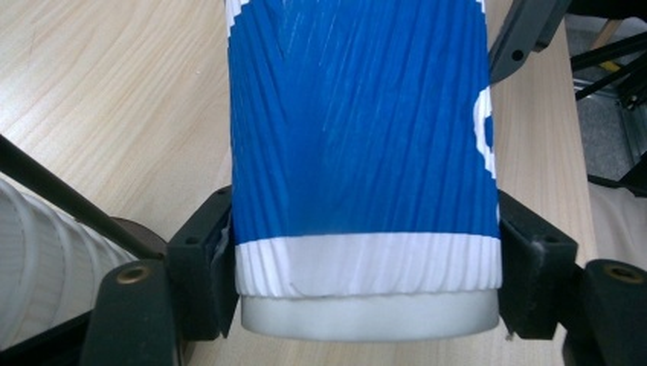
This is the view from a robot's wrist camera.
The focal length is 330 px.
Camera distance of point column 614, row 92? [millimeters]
The camera is 1147 millimeters from point column 614, row 92.

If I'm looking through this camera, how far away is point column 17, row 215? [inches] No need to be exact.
Looks like 3 inches.

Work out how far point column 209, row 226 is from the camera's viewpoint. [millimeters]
72 millimeters.

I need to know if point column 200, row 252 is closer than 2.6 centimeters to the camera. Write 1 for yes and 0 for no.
0

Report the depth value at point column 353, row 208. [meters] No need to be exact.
I'd estimate 0.06 meters.

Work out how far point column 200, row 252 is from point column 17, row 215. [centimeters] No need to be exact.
Looks like 6 centimeters.

